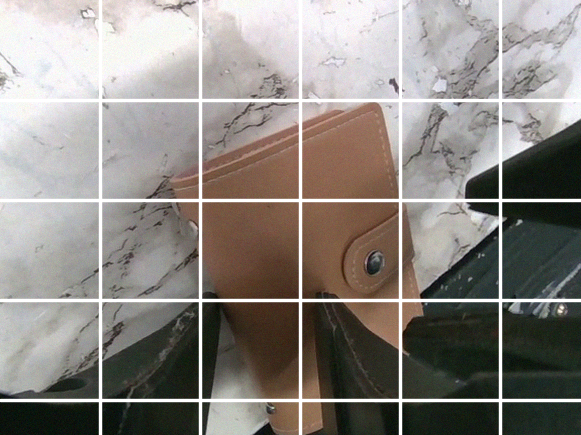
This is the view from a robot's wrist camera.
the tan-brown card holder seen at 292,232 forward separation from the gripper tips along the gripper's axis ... 1.0 centimeters
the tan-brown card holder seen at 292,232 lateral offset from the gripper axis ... Right by 0.8 centimeters
